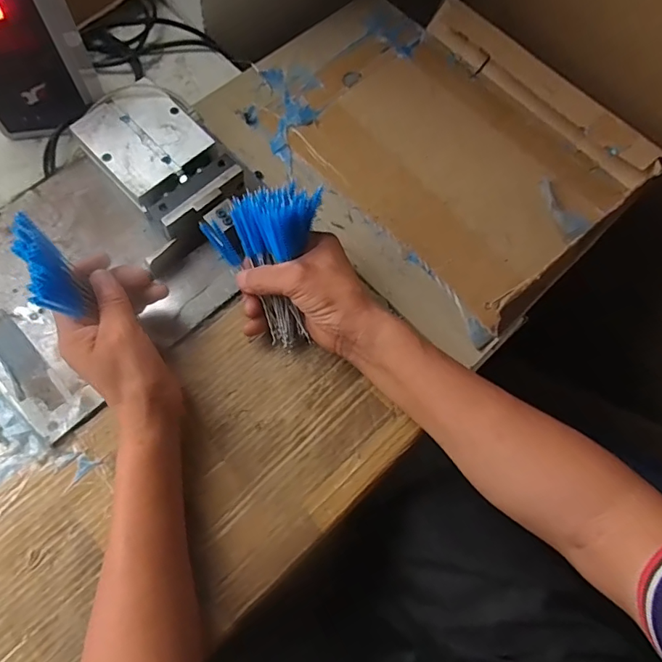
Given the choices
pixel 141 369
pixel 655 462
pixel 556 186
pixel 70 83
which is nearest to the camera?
pixel 141 369

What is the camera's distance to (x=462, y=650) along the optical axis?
43.8 cm

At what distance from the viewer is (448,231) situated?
1.669 feet

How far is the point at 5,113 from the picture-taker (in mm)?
459

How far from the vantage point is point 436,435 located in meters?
0.41

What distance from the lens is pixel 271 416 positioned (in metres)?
0.42

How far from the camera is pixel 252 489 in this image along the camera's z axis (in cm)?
40.2

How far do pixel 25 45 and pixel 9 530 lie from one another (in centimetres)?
42.1

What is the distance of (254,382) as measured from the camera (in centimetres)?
43.2

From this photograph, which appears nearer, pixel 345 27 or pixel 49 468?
pixel 49 468

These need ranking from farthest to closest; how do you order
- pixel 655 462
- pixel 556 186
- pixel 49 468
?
1. pixel 655 462
2. pixel 556 186
3. pixel 49 468

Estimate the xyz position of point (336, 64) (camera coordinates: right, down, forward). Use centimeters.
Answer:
(0.3, -31.6, 57.2)

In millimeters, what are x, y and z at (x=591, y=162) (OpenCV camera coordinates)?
(286, -186, 563)

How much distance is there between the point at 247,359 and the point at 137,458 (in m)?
0.14

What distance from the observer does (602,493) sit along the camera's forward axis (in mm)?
357

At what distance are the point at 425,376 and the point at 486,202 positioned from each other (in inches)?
9.48

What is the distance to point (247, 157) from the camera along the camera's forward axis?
20.14 inches

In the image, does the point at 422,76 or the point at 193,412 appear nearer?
the point at 193,412

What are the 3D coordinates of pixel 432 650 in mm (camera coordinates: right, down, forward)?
(92, 296, 439)

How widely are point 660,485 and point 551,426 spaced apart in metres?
0.65

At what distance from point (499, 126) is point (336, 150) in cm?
19.4

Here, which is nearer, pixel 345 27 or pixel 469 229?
pixel 469 229

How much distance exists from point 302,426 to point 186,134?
0.30m
